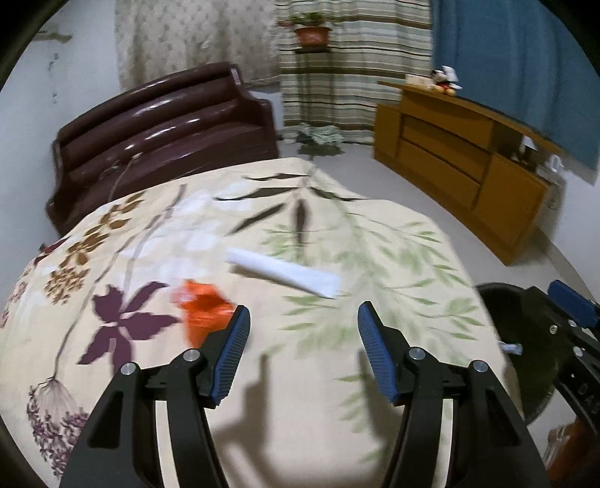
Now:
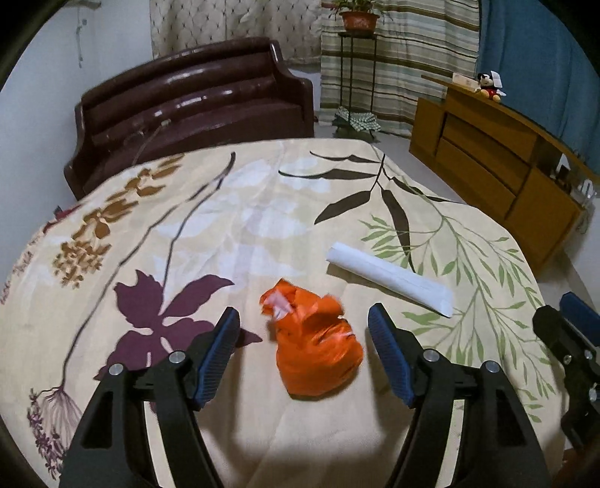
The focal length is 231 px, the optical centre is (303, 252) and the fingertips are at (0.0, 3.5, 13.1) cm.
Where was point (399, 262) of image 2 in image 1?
[289, 257]
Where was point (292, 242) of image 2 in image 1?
[210, 252]
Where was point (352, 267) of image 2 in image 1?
[245, 265]
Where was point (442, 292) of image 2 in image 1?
[325, 278]
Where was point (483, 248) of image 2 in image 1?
[387, 235]
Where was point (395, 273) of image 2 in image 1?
[281, 266]
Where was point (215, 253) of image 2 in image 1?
[157, 266]
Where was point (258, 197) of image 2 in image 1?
[193, 221]
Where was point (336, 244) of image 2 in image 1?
[233, 249]
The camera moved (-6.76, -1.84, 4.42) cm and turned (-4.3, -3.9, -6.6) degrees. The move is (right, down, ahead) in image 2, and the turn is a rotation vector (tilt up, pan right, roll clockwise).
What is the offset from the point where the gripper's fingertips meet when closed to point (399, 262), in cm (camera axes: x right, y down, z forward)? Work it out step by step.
Match in image 1: (289, 257)
Lens distortion: too large to triangulate
Estimated depth: about 15.9 cm
Right of the camera: about 7.1 cm
Down from the camera: about 0.7 cm
Offset = (right, down, depth) - fingertips = (7.1, 0.7, 15.9) - (0.0, 3.5, 13.1) = (7.1, -2.8, 2.8) cm
Would closing now pinch that exact spot? no
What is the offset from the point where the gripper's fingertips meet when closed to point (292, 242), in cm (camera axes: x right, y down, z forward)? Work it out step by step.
Match in image 1: (210, 252)
Lens distortion: too large to triangulate
Estimated depth: about 17.5 cm
Right of the camera = (x - centre x) * depth / focal length = (292 - 303) * 17.5 / 231 = -0.8 cm
Down from the camera = (y - centre y) * depth / focal length = (242 - 252) * 17.5 / 231 = -0.8 cm
Offset = (right, down, depth) - fingertips = (-0.8, -0.8, 17.5) - (0.0, 3.5, 13.1) = (-0.8, -4.3, 4.4) cm
Would closing now pinch that exact spot? no
